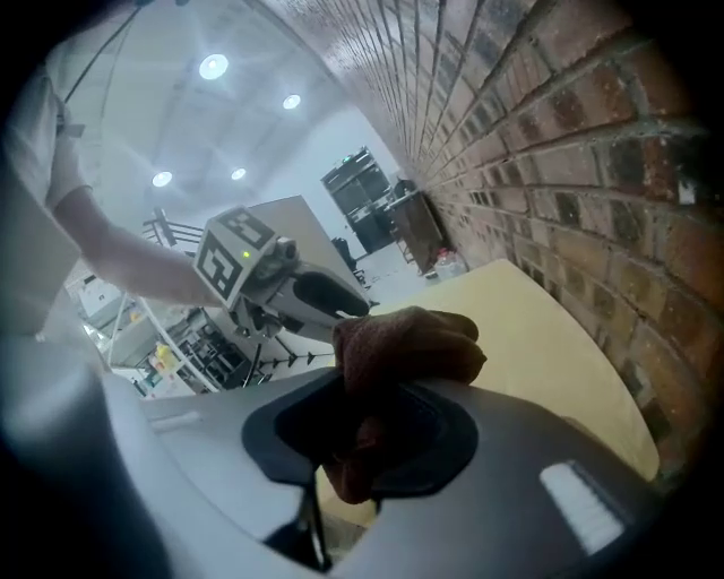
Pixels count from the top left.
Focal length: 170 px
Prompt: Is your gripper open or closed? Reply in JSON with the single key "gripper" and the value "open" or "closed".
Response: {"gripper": "closed"}

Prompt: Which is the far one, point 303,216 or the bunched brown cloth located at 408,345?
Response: point 303,216

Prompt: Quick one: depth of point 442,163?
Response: 61 cm

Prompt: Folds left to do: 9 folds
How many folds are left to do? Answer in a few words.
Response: 9 folds

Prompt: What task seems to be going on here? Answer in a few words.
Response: Handling a cloth with two grippers

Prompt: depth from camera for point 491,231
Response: 49 cm

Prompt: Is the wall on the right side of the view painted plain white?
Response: No, the wall on the right is made of brick.

